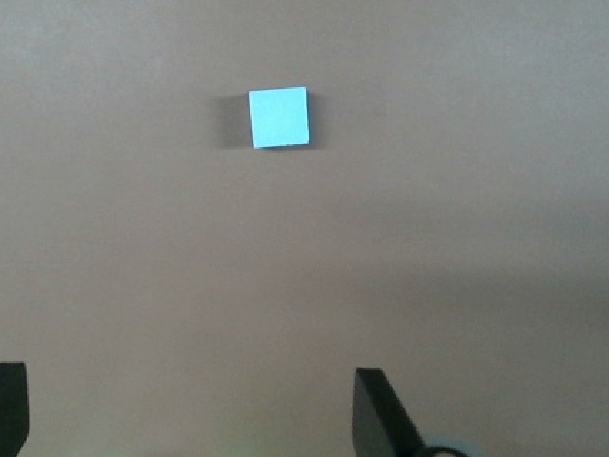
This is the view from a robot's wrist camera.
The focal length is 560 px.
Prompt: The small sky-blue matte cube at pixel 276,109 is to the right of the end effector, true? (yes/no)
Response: Yes.

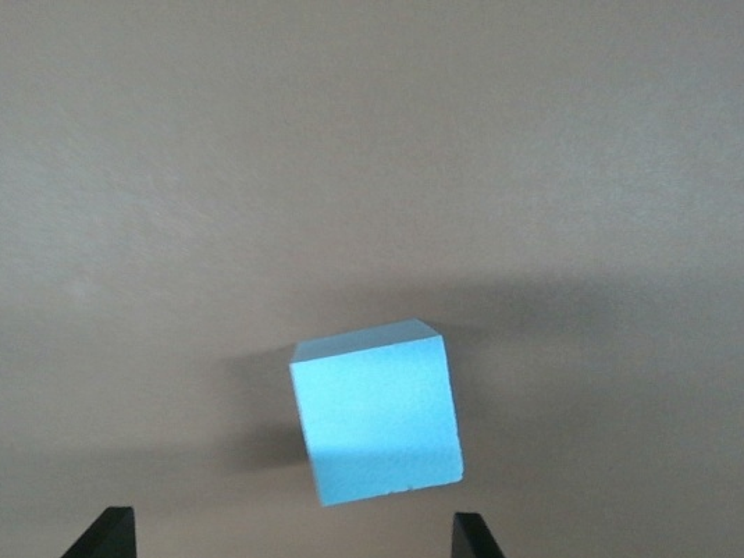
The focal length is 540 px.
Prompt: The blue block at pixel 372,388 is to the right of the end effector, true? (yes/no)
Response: Yes.

